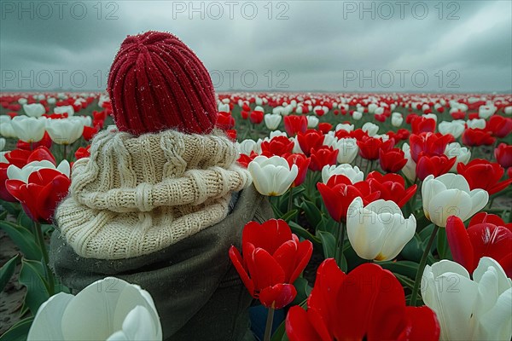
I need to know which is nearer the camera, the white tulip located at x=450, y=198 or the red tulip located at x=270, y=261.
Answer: The red tulip
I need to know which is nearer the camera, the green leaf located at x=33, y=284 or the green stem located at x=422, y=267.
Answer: The green stem
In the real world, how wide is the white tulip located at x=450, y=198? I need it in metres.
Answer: About 0.079m
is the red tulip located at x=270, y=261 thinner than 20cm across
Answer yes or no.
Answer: Yes
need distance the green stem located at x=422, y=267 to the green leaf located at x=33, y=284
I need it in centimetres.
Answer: About 52.4cm
